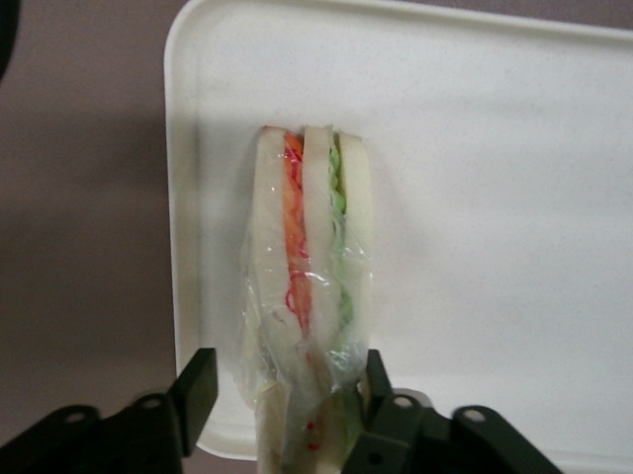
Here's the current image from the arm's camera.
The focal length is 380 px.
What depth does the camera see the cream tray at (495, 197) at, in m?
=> 0.193
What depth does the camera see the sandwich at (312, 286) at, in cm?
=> 14.0
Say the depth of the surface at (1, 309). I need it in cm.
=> 22.3
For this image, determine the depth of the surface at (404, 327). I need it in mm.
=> 222
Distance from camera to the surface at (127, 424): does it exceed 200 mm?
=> nope
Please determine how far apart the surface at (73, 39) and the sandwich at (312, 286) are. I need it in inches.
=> 6.0
